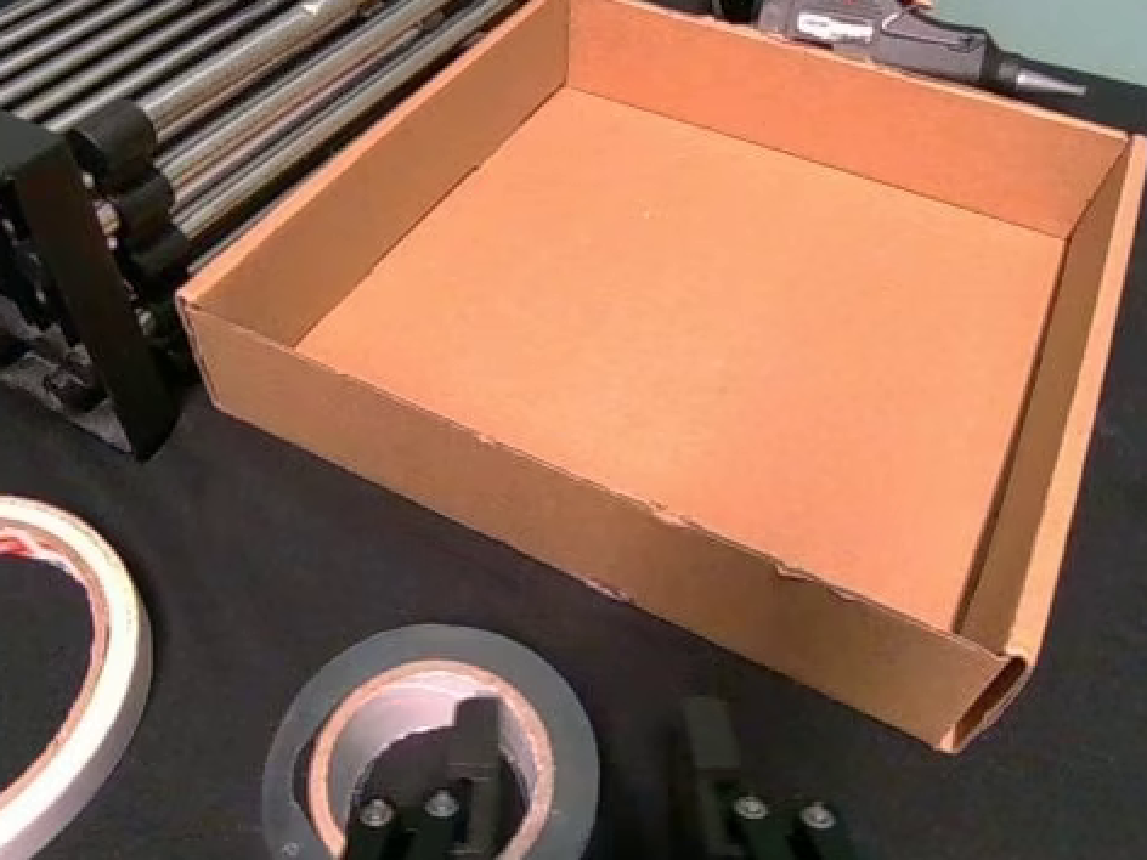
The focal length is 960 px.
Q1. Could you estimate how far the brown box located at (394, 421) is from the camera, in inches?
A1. 8.5 in.

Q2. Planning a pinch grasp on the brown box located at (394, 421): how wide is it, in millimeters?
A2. 202 mm.

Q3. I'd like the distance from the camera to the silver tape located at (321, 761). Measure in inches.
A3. 7.2 in.

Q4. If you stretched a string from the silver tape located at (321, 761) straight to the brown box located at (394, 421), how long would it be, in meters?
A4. 0.074 m.

